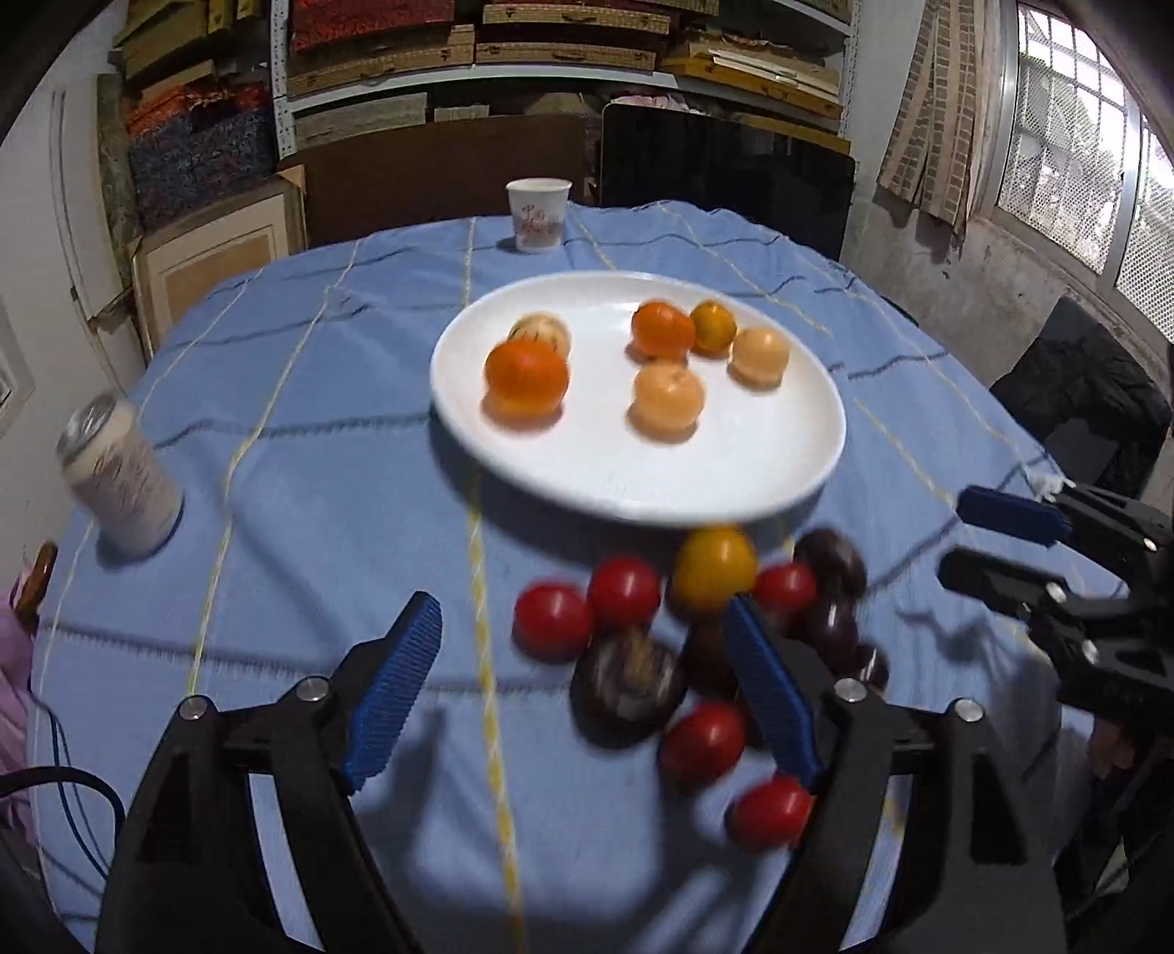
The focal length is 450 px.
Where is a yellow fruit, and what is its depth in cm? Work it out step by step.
Position in the image: (715, 561)
Edge pixels: (669, 584), (756, 555)
Apparent size = √((756 - 669)² + (584 - 555)²) = 92 px
True size ≈ 3.8 cm
Distance from the camera = focal length · true size / apparent size = 450 · 3.8 / 92 = 18.6 cm
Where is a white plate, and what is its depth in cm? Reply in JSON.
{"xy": [622, 455], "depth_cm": 24.6}
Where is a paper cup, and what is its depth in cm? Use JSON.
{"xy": [537, 213], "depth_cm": 43.5}
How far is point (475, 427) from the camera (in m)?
0.231
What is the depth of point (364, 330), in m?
0.344
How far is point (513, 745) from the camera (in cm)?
15.0
